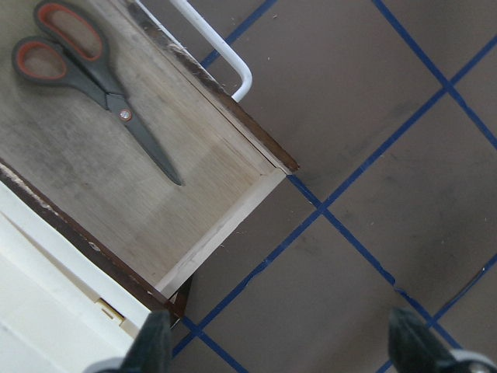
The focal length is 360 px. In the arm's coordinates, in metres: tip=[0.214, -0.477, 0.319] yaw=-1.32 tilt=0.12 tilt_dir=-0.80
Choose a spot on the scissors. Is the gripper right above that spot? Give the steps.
Scissors: at (74, 61)
Spot straight below the gripper: (235, 221)
Offset right in the image ≈ -0.146 m
Offset up in the image ≈ 0.167 m
Image right, in the arm's axes = (cos(yaw), sin(yaw)) = (cos(-1.32), sin(-1.32)) = (0.248, -0.969)
Image up, in the arm's axes = (-sin(yaw), cos(yaw)) = (0.969, 0.248)
Move = offset right * image right + offset up * image up = -0.146 * (0.248, -0.969) + 0.167 * (0.969, 0.248) = (0.126, 0.183) m
New position = tip + move = (0.214, -0.477) + (0.126, 0.183) = (0.340, -0.294) m
Length of the move = sqrt(0.126^2 + 0.183^2) = 0.222 m
Lined up (within 0.02 m)? 0.222 >= 0.02, so no
